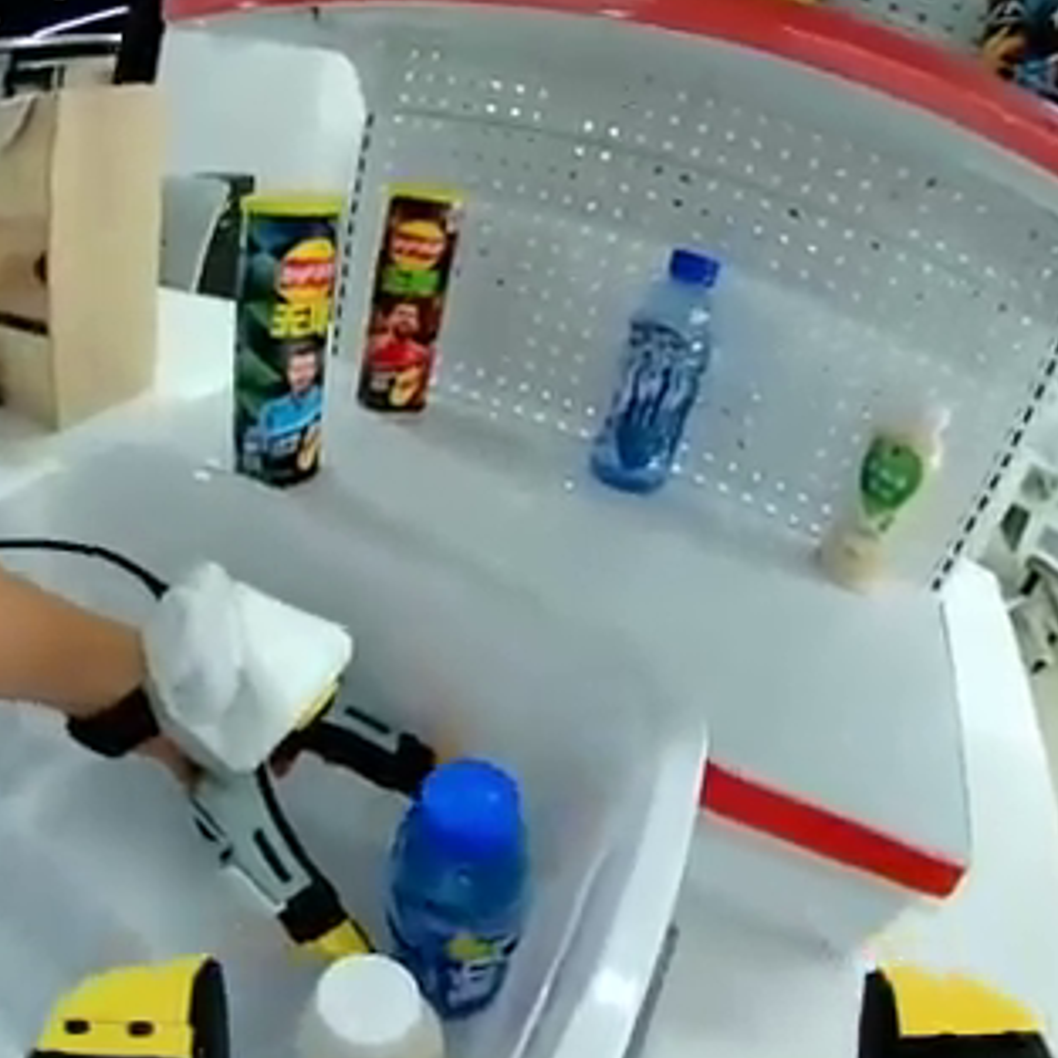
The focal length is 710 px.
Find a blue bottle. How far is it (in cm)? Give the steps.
Pixel: (670, 332)
Edges: (622, 359), (700, 383)
Size in the image = sqrt((700 - 622)^2 + (383 - 359)^2) = 82 px
Real size ≈ 6.5 cm
Distance = focal length * real size / size in the image = 710 * 6.5 / 82 = 56.3 cm
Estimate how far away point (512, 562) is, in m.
0.48
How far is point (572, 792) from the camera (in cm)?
36.1
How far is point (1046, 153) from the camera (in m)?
0.21
